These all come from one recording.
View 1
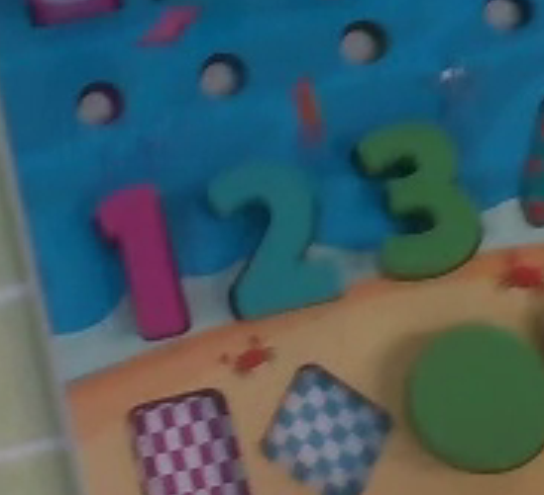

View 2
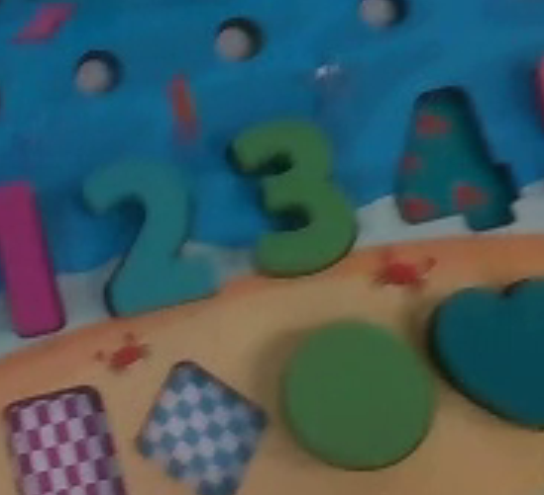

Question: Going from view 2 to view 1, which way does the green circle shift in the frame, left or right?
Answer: right

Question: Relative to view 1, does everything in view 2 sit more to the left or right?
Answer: left

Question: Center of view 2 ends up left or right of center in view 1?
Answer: right

